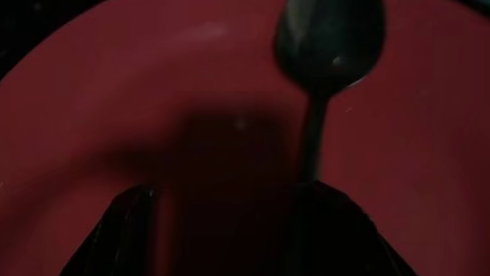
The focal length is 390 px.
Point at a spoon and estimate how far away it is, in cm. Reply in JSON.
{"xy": [330, 36], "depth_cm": 14.4}
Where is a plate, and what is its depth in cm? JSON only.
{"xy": [160, 88], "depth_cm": 15.9}
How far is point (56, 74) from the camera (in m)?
0.16
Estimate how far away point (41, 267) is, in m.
0.13
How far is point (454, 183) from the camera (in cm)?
12.2
